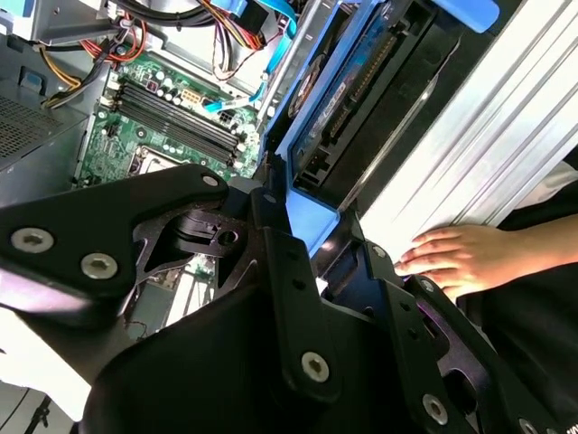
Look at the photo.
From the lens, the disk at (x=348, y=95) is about 5.0 inches away.
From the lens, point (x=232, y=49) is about 14.4 inches away.
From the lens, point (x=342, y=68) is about 5.3 inches away.
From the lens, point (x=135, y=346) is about 2.4 inches away.
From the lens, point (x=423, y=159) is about 17.5 inches away.
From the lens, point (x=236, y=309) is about 3.0 inches away.
